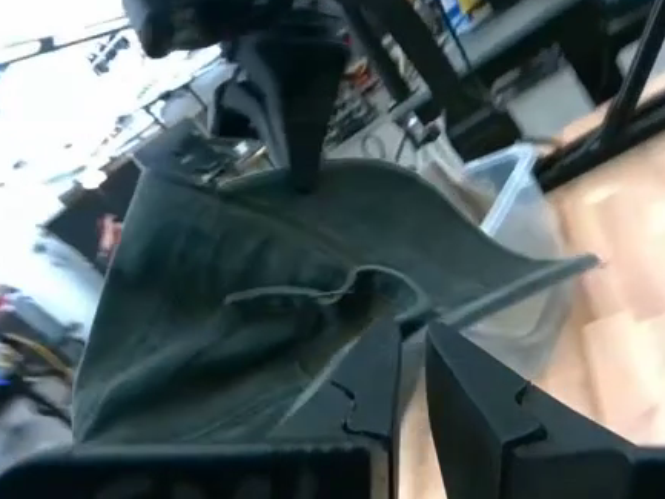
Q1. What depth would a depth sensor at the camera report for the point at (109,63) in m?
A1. 4.38

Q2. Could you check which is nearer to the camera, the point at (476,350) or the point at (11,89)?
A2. point at (476,350)

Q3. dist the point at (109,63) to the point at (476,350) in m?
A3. 4.96

